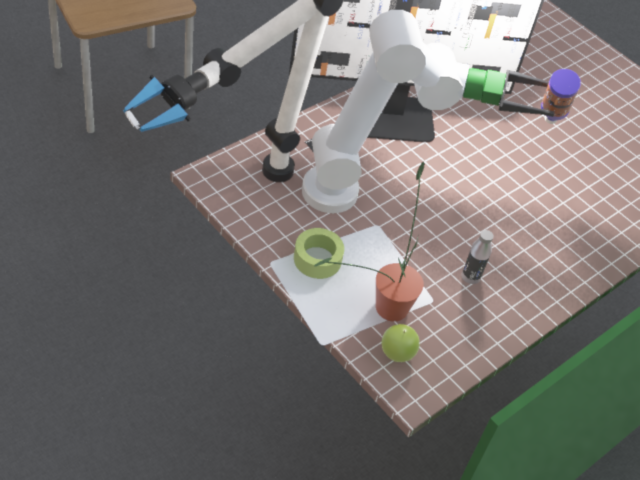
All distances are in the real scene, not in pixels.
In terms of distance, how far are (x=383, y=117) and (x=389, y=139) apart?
0.254 feet

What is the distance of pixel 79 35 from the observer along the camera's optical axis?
3.328 m

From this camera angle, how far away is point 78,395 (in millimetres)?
2966

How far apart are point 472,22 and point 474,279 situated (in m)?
0.637

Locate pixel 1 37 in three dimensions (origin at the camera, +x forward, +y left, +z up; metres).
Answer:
(3.948, 1.257, 0.799)

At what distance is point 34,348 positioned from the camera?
305.2 centimetres

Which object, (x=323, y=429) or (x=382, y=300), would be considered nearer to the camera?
(x=382, y=300)

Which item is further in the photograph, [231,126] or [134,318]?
[231,126]

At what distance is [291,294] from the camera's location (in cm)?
228.2

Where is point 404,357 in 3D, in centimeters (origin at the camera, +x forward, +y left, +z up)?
(215.5, -18.2, -25.3)

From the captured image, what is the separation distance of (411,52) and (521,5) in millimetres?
470

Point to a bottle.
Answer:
[478,258]

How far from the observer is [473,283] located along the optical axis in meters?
2.366

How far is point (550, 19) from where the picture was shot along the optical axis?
10.136 feet

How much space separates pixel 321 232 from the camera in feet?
7.711

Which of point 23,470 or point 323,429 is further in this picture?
point 323,429

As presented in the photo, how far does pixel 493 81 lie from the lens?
2.331 metres

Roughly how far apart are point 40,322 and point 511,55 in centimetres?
164.2
